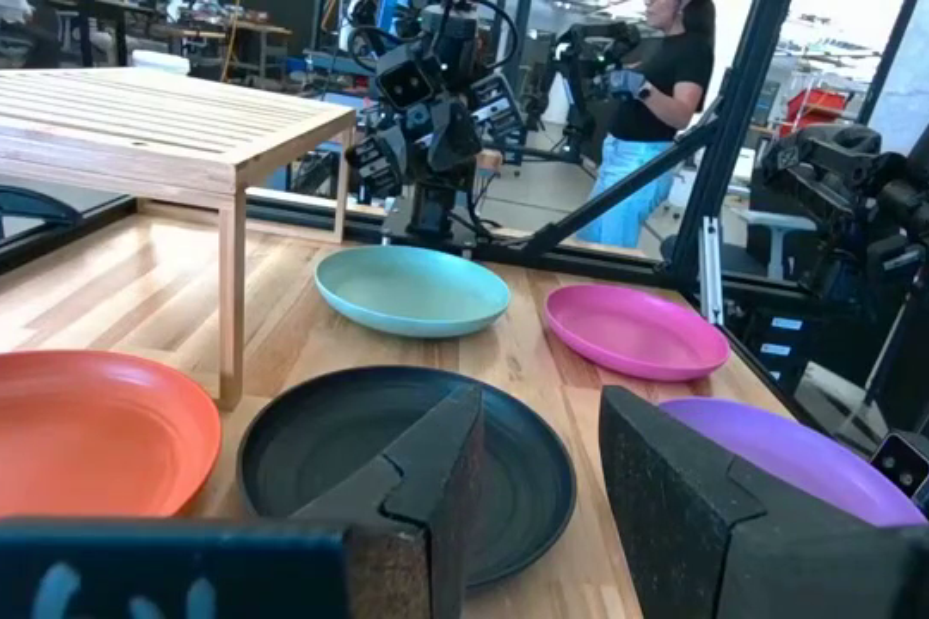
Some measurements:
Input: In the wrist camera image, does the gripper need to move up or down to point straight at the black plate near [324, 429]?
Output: Down.
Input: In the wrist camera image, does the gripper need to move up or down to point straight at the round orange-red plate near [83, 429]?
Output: Down.
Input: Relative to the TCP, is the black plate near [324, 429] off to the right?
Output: Nope.
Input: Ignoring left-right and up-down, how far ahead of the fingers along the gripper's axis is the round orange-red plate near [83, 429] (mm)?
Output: 186mm.
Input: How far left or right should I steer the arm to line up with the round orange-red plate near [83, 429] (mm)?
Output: 256mm to the left.
